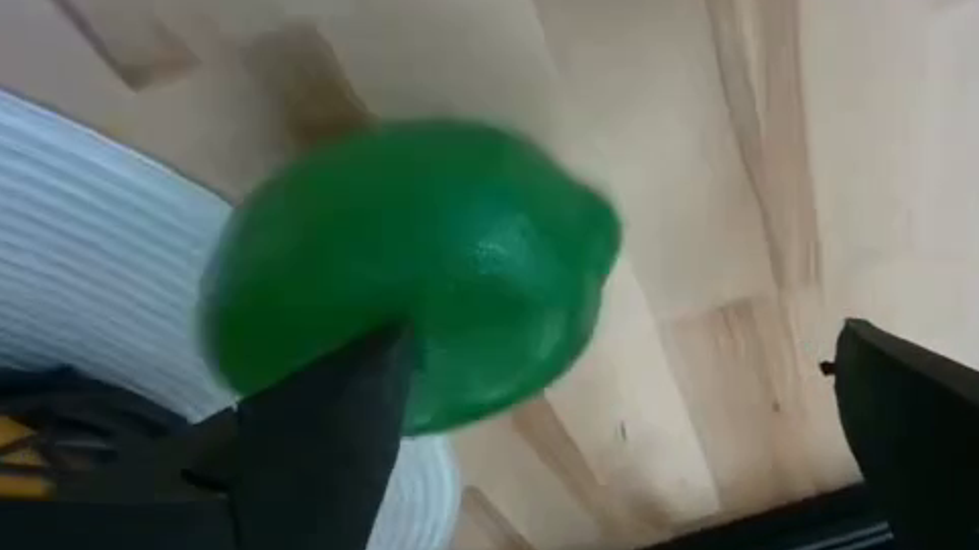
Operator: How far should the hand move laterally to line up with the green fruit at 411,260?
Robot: 4.0 centimetres left
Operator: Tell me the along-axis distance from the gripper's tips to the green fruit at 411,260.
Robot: 1.6 centimetres
